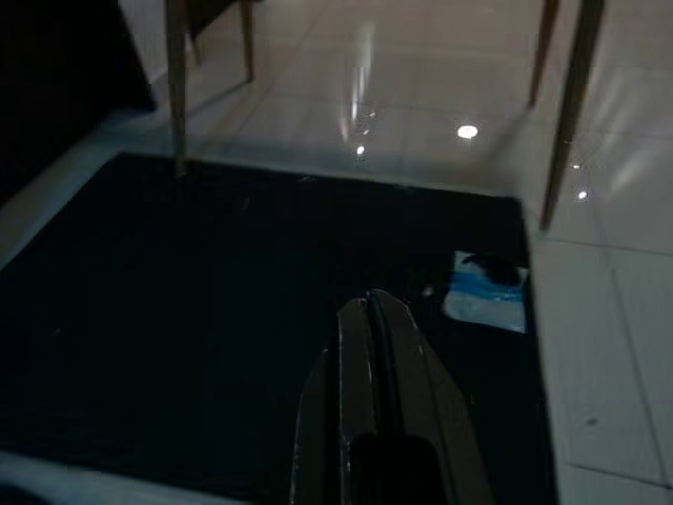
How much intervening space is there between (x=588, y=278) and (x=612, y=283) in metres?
0.051

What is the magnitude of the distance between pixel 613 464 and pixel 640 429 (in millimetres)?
93

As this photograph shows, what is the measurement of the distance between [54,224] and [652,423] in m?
1.431

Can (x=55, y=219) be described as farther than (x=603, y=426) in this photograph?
Yes

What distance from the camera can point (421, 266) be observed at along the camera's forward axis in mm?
1016

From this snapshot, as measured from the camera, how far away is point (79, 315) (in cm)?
94.7

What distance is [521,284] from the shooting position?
964 mm

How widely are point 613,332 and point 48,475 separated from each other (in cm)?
111.4

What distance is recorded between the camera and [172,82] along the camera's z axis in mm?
1079

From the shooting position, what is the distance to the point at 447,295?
95.7 centimetres

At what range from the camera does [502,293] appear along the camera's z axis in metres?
0.954

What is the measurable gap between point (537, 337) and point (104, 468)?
85.8 centimetres

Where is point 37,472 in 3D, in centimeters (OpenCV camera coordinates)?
(-52.0, 39.5, 75.0)

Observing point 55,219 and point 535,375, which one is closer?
point 535,375

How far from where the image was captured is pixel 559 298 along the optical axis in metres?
0.962

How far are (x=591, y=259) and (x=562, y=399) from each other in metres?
0.389

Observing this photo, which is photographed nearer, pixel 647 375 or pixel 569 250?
pixel 647 375

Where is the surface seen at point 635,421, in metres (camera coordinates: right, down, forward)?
(0.547, 0.321, 0.785)

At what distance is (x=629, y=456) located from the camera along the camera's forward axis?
0.747 meters

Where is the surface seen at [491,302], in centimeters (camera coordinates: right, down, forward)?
(33.8, 12.4, 93.9)

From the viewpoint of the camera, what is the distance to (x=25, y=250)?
1085 millimetres
